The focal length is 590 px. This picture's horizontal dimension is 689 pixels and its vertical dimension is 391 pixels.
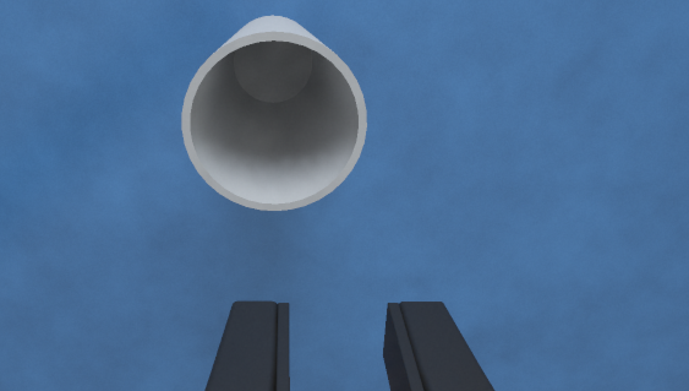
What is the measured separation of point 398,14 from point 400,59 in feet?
0.07

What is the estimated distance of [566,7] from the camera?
31.9 cm

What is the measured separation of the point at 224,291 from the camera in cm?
36.7

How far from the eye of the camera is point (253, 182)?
0.24 m

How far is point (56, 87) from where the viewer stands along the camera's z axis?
303 millimetres

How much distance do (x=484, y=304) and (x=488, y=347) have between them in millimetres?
36

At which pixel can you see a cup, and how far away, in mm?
(274, 117), 300 mm

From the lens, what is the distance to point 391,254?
0.37 meters

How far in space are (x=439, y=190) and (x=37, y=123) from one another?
231 millimetres

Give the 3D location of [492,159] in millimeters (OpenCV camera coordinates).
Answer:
(84, -20, 350)

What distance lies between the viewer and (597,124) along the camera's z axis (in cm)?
34.9

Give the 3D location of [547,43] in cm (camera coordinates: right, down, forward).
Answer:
(10.5, -7.9, 32.6)

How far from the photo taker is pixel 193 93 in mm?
204

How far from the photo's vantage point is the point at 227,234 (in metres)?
0.35
